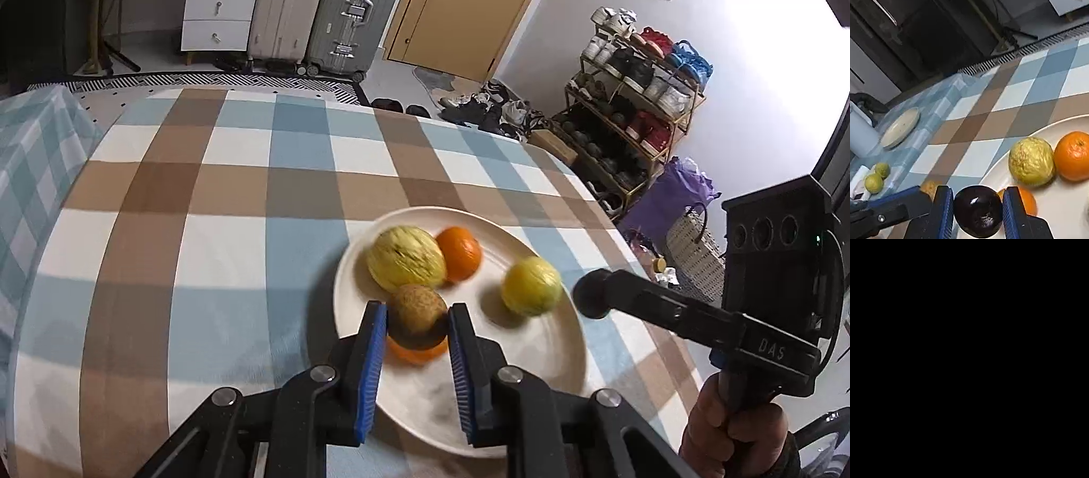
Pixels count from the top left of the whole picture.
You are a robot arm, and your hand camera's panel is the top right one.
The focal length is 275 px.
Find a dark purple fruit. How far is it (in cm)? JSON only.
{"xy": [978, 212], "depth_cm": 11.8}
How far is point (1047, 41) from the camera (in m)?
1.709
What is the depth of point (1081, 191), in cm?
22.4
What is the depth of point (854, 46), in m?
2.814
